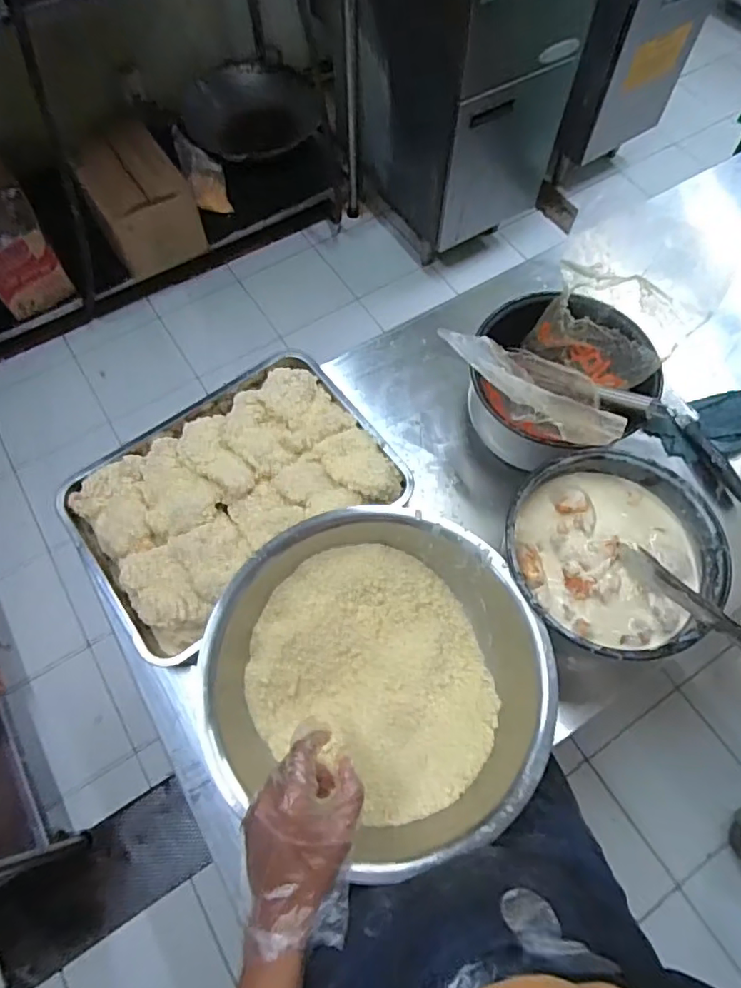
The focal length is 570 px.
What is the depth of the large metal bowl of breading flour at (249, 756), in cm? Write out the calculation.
Endpoints: (378, 506), (378, 885)
Real size ≈ 40.2 cm
Size in pixels = 885 − 506 = 379 px
Distance = focal length × real size ÷ size in pixels = 570 × 40.2 ÷ 379 = 60.5 cm
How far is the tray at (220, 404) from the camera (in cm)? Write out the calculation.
Endpoints: (104, 592), (361, 412)
Real size ≈ 39.7 cm
Size in pixels = √((361 − 104)² + (592 − 412)²) = 314 px
Distance = focal length × real size ÷ size in pixels = 570 × 39.7 ÷ 314 = 72.1 cm
